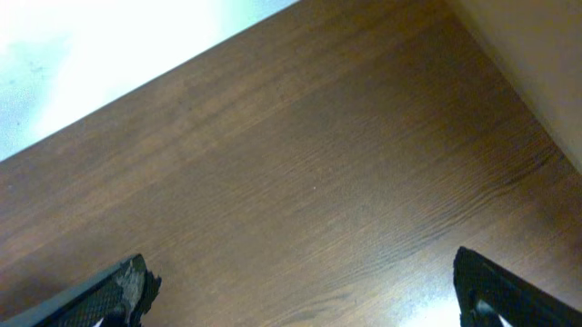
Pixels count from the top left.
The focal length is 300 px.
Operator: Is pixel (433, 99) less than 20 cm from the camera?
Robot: No.
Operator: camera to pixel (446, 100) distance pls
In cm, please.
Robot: About 44.5 cm.
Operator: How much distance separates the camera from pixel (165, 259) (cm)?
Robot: About 41.0 cm.
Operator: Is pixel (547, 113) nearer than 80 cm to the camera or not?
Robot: Yes.
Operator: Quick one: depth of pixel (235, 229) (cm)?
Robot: About 41.5 cm.
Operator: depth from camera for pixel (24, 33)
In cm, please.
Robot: About 30.2 cm.
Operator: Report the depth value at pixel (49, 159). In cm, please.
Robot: About 44.2 cm.
